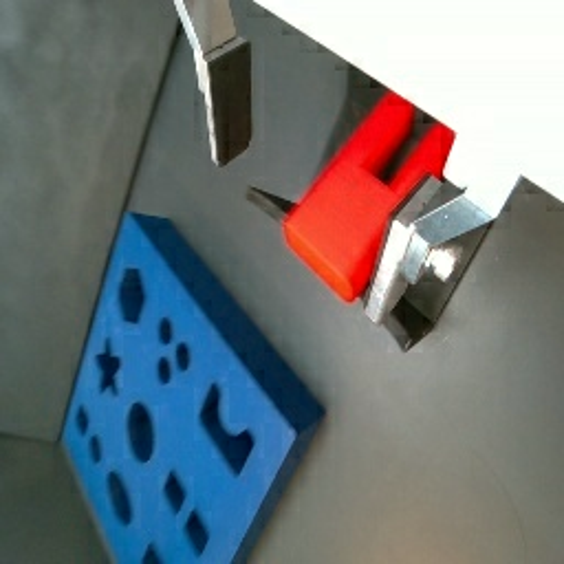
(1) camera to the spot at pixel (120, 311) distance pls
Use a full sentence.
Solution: The distance from the camera to the spot at pixel (120, 311) is 33.9 cm.
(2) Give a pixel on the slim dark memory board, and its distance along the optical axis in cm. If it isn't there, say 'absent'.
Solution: absent
